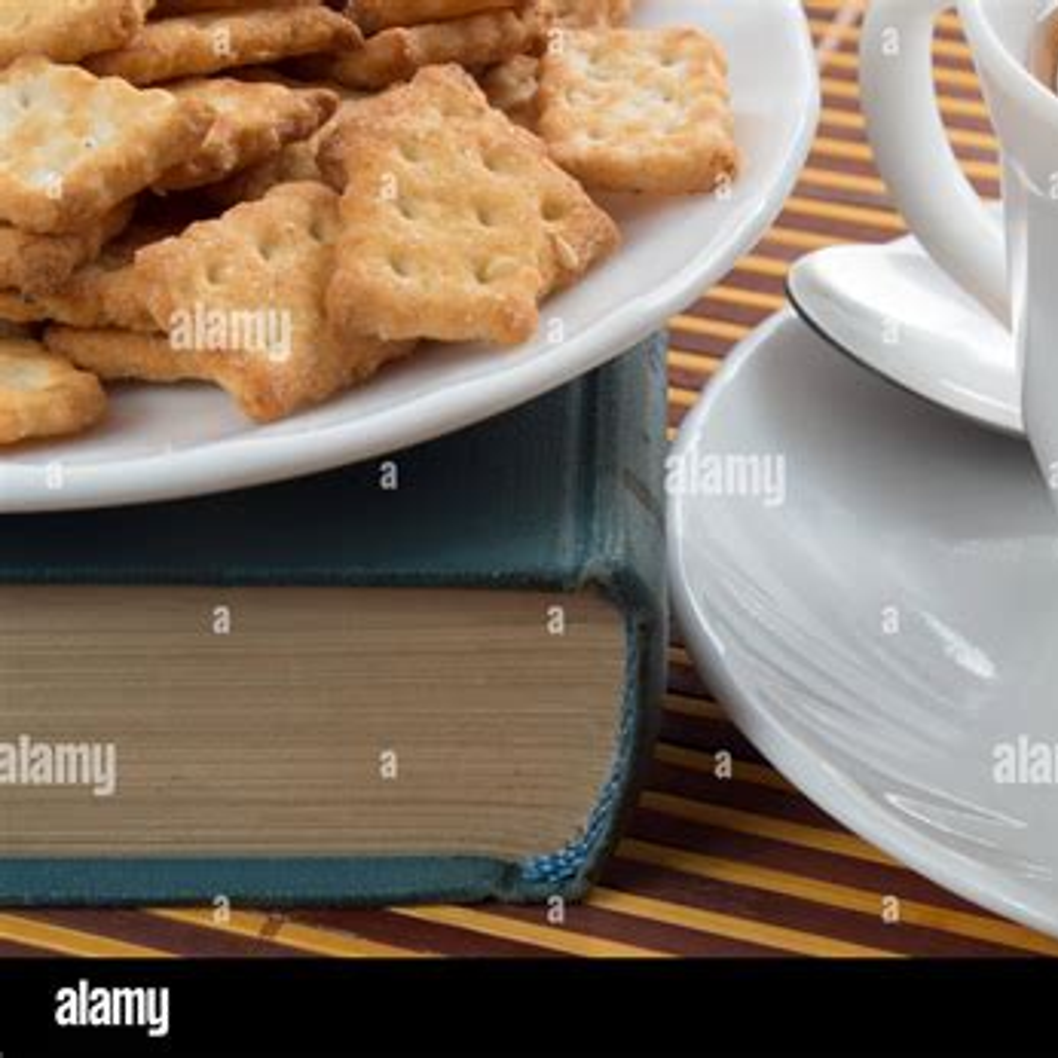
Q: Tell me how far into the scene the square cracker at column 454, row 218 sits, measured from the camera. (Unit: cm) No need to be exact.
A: 48
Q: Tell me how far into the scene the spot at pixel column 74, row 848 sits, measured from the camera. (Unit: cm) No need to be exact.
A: 48
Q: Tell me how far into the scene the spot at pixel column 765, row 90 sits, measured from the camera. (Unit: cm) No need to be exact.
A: 52
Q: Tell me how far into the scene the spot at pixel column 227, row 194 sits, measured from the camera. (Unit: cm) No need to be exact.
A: 49
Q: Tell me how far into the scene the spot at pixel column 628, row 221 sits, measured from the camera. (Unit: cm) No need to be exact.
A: 50
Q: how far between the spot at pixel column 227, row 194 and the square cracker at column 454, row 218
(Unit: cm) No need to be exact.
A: 3
